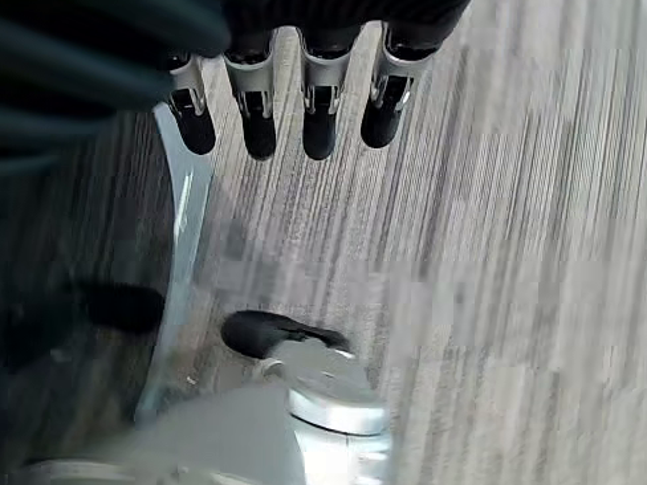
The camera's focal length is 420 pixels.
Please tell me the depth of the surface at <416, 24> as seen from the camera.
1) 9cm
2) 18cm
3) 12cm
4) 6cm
1)
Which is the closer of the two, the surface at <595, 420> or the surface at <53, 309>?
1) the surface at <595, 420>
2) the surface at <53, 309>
2)
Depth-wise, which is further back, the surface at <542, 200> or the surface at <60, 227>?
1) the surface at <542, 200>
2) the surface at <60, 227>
1)
